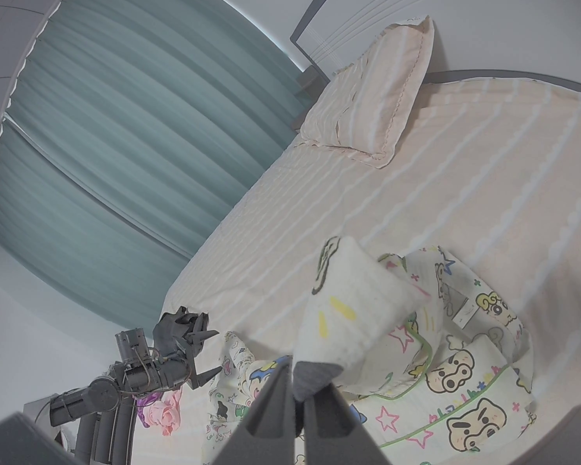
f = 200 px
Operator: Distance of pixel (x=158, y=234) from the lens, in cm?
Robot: 159.6cm
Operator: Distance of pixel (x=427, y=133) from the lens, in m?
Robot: 0.385m
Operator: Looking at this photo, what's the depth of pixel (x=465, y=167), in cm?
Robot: 26.9cm
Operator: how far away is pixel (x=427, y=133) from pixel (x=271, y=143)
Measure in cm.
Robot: 128.7cm
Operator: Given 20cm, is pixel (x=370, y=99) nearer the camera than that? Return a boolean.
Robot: False
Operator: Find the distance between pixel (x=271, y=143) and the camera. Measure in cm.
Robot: 150.2cm
